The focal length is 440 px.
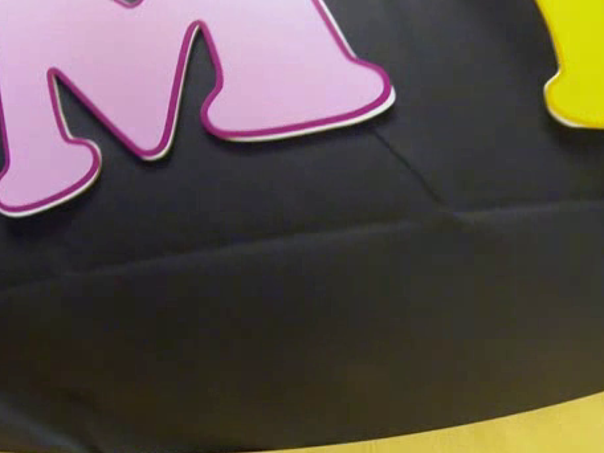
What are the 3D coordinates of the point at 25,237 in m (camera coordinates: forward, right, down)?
(0.353, -0.263, 0.000)

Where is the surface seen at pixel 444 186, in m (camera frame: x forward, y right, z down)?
(0.336, 0.116, -0.041)

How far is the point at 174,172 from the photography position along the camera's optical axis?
34.2cm

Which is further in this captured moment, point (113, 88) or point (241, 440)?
point (241, 440)

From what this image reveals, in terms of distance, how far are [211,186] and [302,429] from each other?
0.917 ft

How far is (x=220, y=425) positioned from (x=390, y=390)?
0.181 meters

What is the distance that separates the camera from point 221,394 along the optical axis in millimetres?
380

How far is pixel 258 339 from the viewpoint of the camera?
0.365 m

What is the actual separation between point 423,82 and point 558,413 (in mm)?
366

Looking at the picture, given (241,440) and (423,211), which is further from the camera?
(241,440)

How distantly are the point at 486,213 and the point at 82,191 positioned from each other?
0.343 metres

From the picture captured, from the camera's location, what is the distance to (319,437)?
0.382m

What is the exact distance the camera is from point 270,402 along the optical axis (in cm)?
37.7

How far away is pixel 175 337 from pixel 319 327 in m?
0.134

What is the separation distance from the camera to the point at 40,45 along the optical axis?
0.323m

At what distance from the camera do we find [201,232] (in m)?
0.350

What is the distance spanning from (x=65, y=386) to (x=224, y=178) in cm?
31.8

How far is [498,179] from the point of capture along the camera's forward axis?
1.091ft

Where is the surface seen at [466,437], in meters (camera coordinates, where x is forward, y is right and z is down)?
(0.343, 0.169, 0.214)

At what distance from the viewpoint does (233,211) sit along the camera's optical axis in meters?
0.346
